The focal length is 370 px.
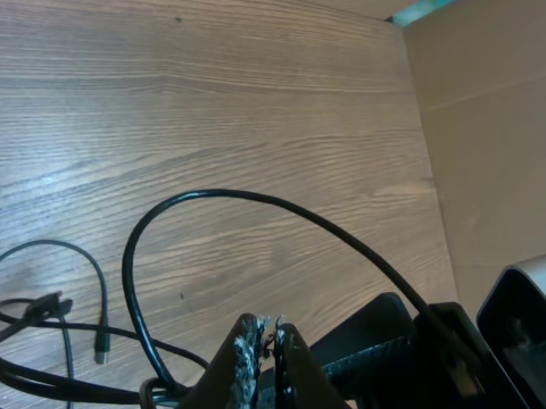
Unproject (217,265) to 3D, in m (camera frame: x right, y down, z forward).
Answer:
(-0.076, 0.083, 0.507)

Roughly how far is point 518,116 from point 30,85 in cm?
85.0

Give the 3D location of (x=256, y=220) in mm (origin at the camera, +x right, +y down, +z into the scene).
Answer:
(-25, 25, 558)

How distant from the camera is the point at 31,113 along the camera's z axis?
38.9 centimetres

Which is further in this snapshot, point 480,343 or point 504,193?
point 504,193

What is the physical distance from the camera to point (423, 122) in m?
0.911

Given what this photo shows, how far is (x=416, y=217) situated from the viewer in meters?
0.841

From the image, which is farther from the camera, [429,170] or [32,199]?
[429,170]

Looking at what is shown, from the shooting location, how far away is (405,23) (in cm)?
89.4

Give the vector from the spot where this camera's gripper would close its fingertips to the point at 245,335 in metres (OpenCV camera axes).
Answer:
(-0.005, -0.005, -0.015)

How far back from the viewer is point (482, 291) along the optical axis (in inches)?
33.90

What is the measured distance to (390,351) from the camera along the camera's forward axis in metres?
0.150

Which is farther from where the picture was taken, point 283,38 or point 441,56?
point 441,56

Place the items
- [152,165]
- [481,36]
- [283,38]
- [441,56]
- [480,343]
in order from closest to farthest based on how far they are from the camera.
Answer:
[480,343] → [152,165] → [283,38] → [481,36] → [441,56]

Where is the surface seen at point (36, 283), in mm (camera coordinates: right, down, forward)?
(-241, 81, 374)

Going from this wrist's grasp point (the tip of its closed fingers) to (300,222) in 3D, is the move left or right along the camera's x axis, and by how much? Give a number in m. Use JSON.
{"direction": "right", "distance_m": 0.047}

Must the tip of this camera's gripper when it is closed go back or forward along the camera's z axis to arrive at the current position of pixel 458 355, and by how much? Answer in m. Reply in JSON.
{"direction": "forward", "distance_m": 0.047}

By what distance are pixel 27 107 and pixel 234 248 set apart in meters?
0.299

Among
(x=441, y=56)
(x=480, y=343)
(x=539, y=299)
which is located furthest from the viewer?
(x=441, y=56)

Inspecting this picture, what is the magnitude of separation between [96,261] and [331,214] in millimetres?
397

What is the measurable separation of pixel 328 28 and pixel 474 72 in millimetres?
349

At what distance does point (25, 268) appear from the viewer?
36.9 cm

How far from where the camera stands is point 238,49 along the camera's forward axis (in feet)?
1.890

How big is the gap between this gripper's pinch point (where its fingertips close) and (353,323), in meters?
0.062

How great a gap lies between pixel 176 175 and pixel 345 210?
0.333 metres

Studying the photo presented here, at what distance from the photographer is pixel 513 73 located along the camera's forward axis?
751 mm

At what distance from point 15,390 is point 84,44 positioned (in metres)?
0.378
